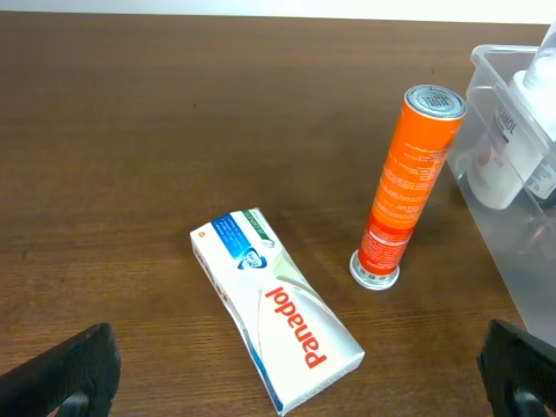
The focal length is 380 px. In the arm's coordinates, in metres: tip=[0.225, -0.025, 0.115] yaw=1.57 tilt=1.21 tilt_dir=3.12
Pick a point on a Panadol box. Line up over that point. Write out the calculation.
Panadol box: pixel (276, 306)
Where the gripper would land: below the picture
Offset right in the picture: about -0.007 m
Offset up in the picture: about 0.063 m
Picture right, in the arm's axes = (cos(yaw), sin(yaw)) = (cos(1.57), sin(1.57)) = (0.001, 1.000)
Picture up, in the arm's axes = (-sin(yaw), cos(yaw)) = (-1.000, 0.001)
Move = offset right * picture right + offset up * picture up = -0.007 * (0.001, 1.000) + 0.063 * (-1.000, 0.001) = (-0.063, -0.007) m
New position = tip + move = (0.225, -0.025) + (-0.063, -0.007) = (0.162, -0.032) m
Length of the move = sqrt((-0.063)^2 + (-0.007)^2) = 0.063 m
Lined up before the move (within 0.02 m)? 0.063 >= 0.02, so no
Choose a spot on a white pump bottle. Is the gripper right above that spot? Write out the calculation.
White pump bottle: pixel (543, 95)
Where the gripper would land: below the picture
Offset right in the picture: about 0.162 m
Offset up in the picture: about 0.185 m
Picture right, in the arm's axes = (cos(yaw), sin(yaw)) = (cos(1.57), sin(1.57)) = (0.001, 1.000)
Picture up, in the arm's axes = (-sin(yaw), cos(yaw)) = (-1.000, 0.001)
Move = offset right * picture right + offset up * picture up = 0.162 * (0.001, 1.000) + 0.185 * (-1.000, 0.001) = (-0.185, 0.162) m
New position = tip + move = (0.225, -0.025) + (-0.185, 0.162) = (0.040, 0.137) m
Length of the move = sqrt((-0.185)^2 + 0.162^2) = 0.246 m
Lined up (within 0.02 m)? 0.246 >= 0.02, so no
